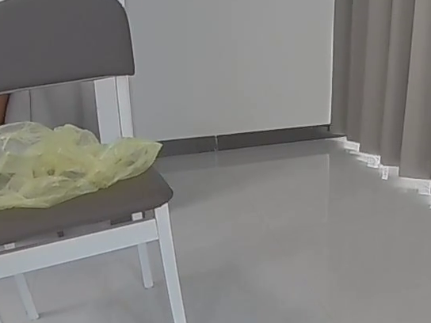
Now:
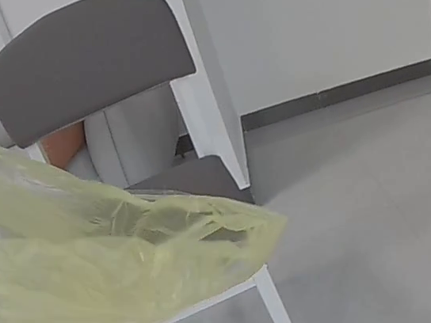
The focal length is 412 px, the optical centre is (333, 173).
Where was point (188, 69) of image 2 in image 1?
[129, 70]
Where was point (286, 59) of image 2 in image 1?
[193, 99]
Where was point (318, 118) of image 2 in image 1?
[212, 158]
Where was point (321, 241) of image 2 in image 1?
[202, 253]
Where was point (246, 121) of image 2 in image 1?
hidden
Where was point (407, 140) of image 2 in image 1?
[290, 186]
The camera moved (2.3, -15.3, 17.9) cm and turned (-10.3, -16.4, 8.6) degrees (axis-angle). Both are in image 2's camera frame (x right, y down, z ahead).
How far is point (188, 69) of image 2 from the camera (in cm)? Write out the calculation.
Match in image 1: (129, 70)
Lens distortion: too large to triangulate
Depth ≈ 76.9 cm
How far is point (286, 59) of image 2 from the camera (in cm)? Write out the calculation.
Match in image 1: (193, 99)
Lens distortion: too large to triangulate
Depth ≈ 198.7 cm
